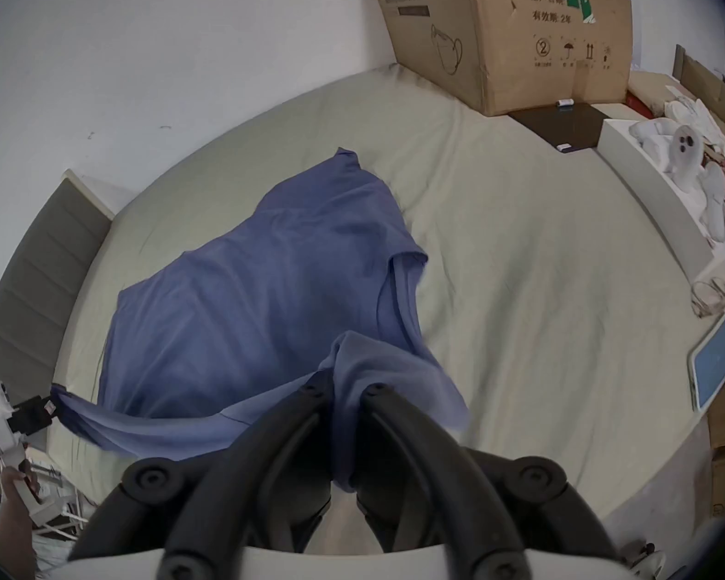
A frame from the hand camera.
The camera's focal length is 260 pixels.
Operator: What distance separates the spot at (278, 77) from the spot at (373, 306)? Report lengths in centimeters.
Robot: 92.0 cm
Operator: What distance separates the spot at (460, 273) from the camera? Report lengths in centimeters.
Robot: 27.1 cm
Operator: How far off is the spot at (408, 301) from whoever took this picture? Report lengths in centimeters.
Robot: 26.4 cm
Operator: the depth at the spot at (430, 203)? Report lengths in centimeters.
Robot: 32.8 cm
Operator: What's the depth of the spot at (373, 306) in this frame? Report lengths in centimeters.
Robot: 27.9 cm
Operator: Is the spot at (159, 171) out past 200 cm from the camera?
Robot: no
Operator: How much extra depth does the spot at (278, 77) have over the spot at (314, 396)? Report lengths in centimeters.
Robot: 60.1 cm
